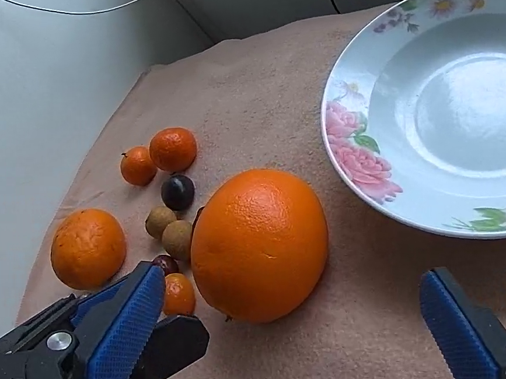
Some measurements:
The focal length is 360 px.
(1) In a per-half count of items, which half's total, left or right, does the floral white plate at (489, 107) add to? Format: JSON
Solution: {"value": "right"}
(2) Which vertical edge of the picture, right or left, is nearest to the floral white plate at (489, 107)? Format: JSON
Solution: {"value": "right"}
